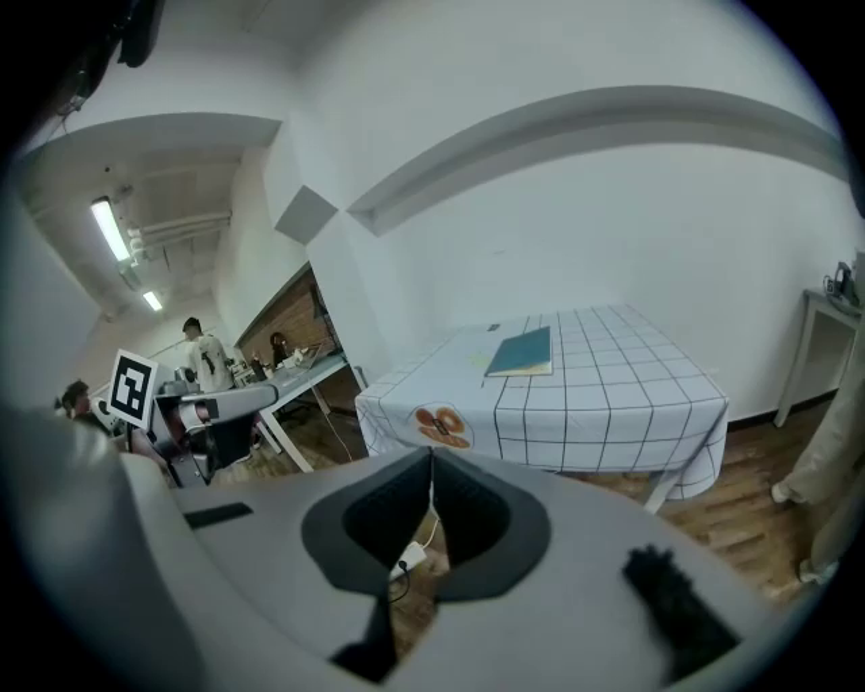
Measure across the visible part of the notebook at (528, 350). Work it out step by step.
Real size ≈ 14.0 cm
Edges: (495, 352), (551, 350)
Size in pixels = √((551 - 495)² + (352 - 350)²) = 56 px
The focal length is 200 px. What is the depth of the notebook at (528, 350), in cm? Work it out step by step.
Depth = focal length · real size / size in pixels = 200 · 14.0 / 56 = 50.0 cm
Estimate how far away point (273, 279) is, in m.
1.471
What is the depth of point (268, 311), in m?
2.068
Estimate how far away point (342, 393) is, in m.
1.851
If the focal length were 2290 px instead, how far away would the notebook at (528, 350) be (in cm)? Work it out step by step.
Depth = focal length · real size / size in pixels = 2290 · 14.0 / 56 = 572.5 cm
